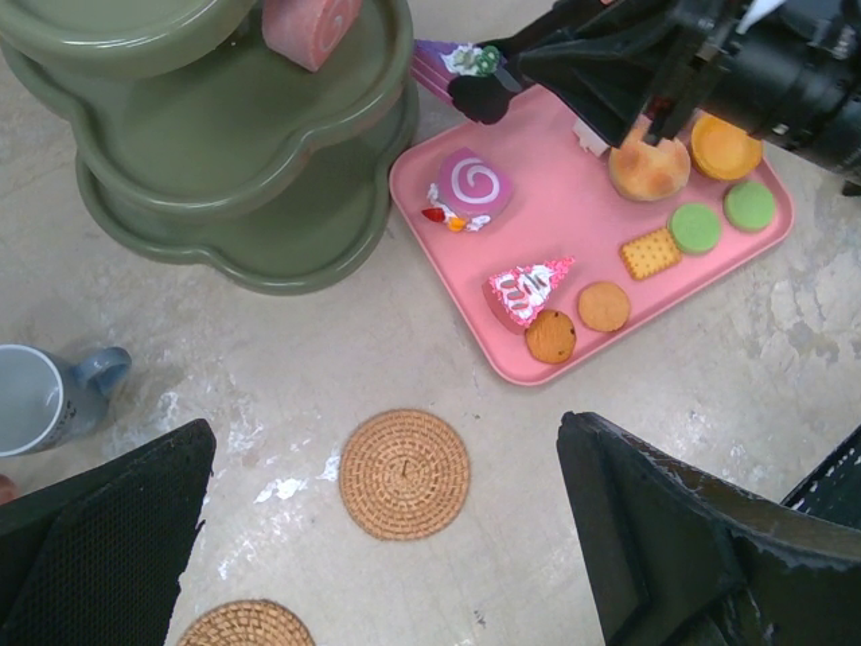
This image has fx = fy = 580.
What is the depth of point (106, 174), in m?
0.324
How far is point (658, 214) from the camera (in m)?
0.497
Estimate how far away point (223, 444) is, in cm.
43.9
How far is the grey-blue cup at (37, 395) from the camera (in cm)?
36.4
